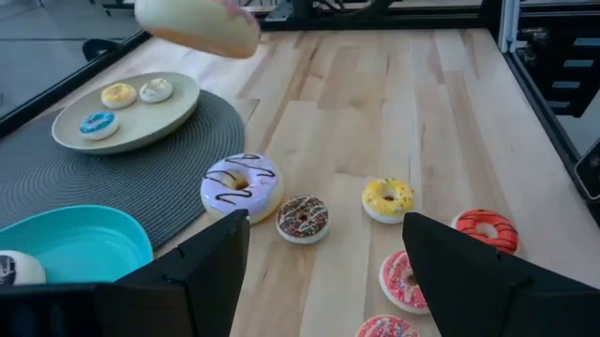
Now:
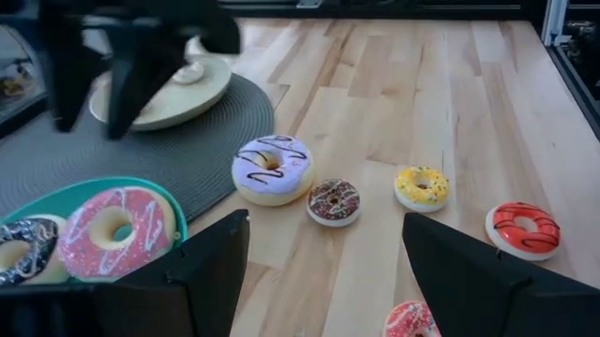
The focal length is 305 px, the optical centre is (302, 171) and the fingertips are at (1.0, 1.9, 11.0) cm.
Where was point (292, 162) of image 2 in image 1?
[261, 180]
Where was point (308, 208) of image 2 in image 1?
[278, 226]
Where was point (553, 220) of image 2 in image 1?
[512, 225]
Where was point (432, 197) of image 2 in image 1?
[398, 209]
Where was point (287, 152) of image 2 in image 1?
[255, 170]
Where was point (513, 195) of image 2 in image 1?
[475, 202]
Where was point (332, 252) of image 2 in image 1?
[303, 270]
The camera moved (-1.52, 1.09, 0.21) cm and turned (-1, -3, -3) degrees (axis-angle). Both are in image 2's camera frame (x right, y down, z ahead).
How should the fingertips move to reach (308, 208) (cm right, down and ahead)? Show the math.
Match in image 1: (278, 226)
Lens distortion: small
With the camera's turn undone = (278, 226) rotated by (1, 3, 3) degrees = (291, 219)
Disparity in x = 291 − 308 = -17 px
Pixels from centre = 291 − 302 = -11 px
Depth = (focal length × move right − pixels from centre × move ahead) / disparity = (305 × (-1.52) − (-11) × 0.21) / (-17) = (-463.6 − (-2.31)) / (-17) = -461.29 / (-17) = 27.1 cm
Right of the camera = (x − centre x) × depth / focal length = (308 − 302) × 27.1 / 305 = 0.5 cm
Down from the camera = (y − centre y) × depth / focal length = (208 − 171) × 27.1 / 305 = 3.3 cm
Offset = (right, down, depth) − fingertips = (0.5, 3.3, 27.1) − (1.0, 1.9, 11.0) = (-0.5, 1.4, 16.1) cm
Is that point where the fingertips would close? no
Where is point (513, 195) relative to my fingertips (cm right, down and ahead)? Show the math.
Match in image 1: (475, 202)
Lens distortion: small
With the camera's turn undone = (475, 202) rotated by (1, 3, 3) degrees = (495, 207)
Disparity in x = 495 − 513 = -18 px
Pixels from centre = 495 − 302 = 193 px
Depth = (focal length × move right − pixels from centre × move ahead) / disparity = (305 × (-1.52) − 193 × 0.21) / (-18) = (-463.6 − 40.53) / (-18) = -504.13 / (-18) = 28.0 cm
Right of the camera ≈ 19.6 cm
Down from the camera ≈ 2.2 cm
Offset = (right, down, depth) − fingertips = (19.6, 2.2, 28.0) − (1.0, 1.9, 11.0) = (18.6, 0.3, 17.0) cm
Is that point where the fingertips would close? no
